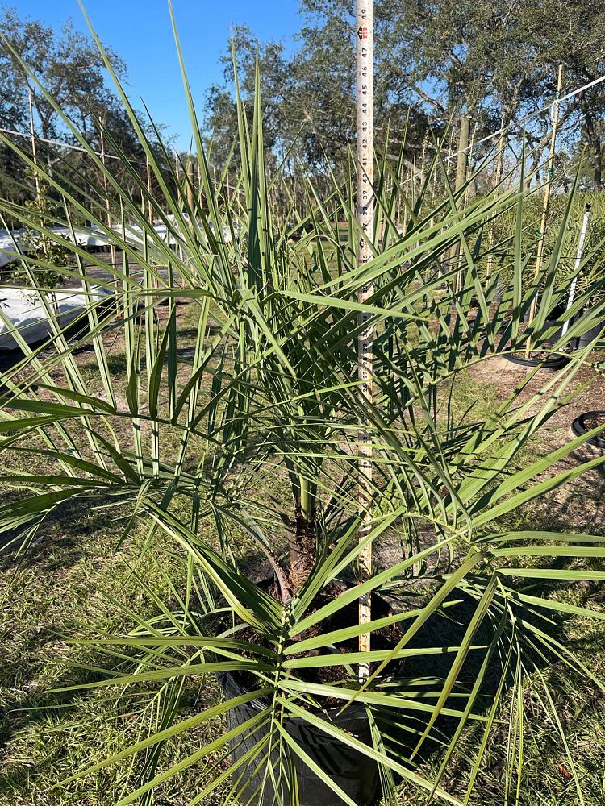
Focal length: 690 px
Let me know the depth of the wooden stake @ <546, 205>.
That's 477.4 centimeters.

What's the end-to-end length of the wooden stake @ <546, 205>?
Estimated 205.9 centimeters.

